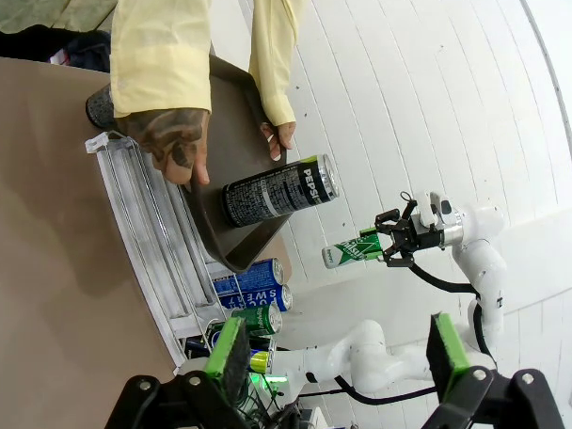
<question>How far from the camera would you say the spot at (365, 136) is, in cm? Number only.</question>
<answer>188.1</answer>
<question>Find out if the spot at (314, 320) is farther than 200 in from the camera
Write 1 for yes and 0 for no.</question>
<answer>0</answer>
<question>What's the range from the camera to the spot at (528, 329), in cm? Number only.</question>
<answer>185.4</answer>
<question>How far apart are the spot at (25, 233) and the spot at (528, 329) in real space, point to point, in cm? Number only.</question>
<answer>263.4</answer>
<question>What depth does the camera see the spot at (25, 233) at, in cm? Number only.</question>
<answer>30.4</answer>
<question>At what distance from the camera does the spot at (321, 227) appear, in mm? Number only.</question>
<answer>2057</answer>
